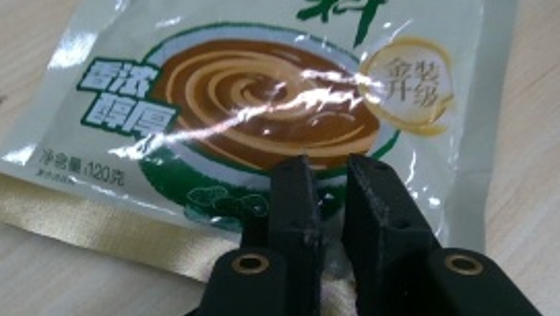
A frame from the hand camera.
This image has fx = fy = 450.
Not the pixel distance, the real one: how far is the packet at (x=265, y=73) from point (x=426, y=203)?
(A) 5 centimetres (B) 10 centimetres
A
Estimate the camera's range to the packet at (x=265, y=73).
(A) 6 centimetres (B) 1 centimetre (C) 12 centimetres (D) 3 centimetres
C
Compute the depth of point (x=313, y=38) in camera coordinates.
(A) 26 centimetres (B) 12 centimetres (C) 6 centimetres (D) 3 centimetres
B
If I drew a straight line from point (x=313, y=38) to point (x=459, y=240), how long would it be?
(A) 7 centimetres (B) 2 centimetres (C) 13 centimetres (D) 3 centimetres
A
